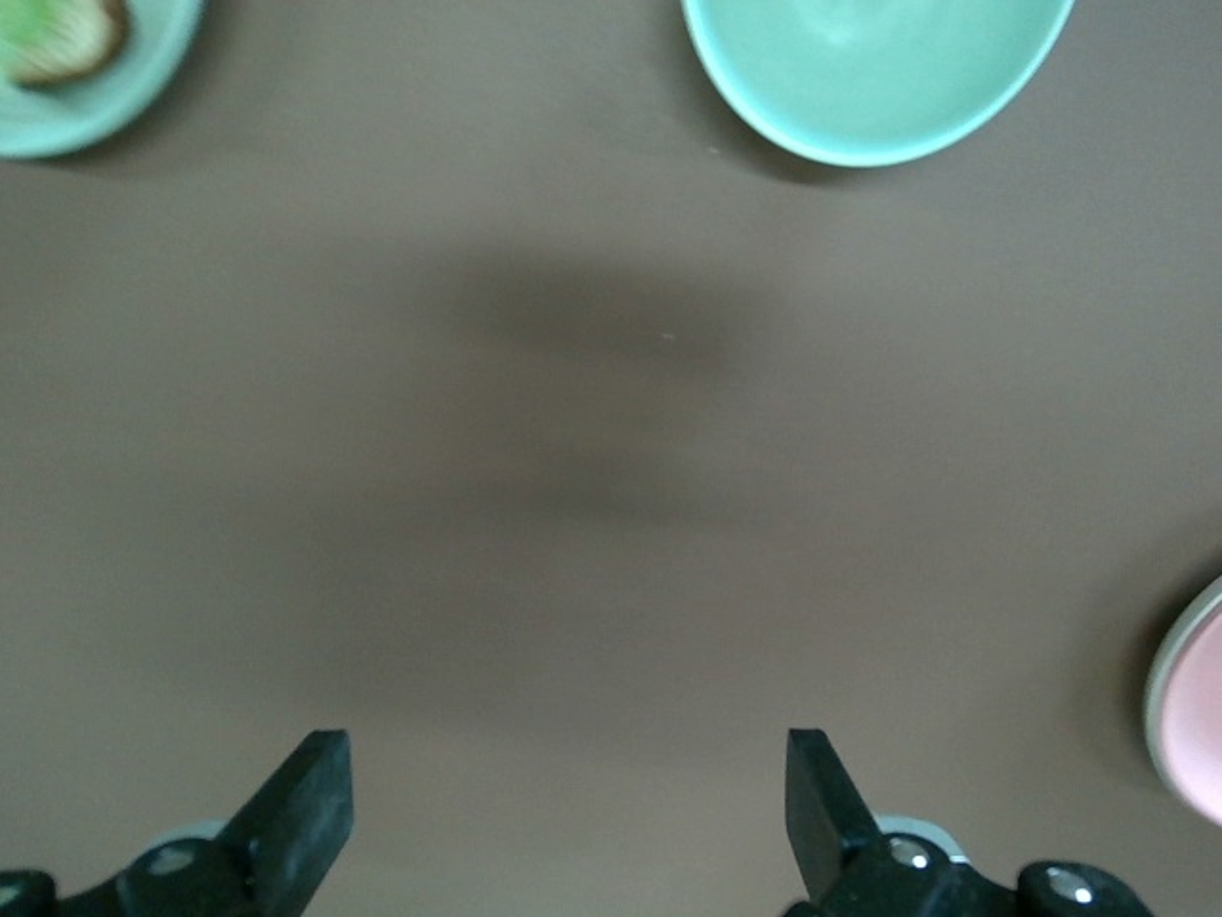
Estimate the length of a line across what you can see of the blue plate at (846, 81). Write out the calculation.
Real size ≈ 10.8 cm
Edges: (715, 83), (1024, 83)
Size in pixels = 1024 - 715 = 309 px
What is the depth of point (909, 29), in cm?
28.3
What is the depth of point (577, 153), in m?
0.318
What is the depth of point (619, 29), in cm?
30.1
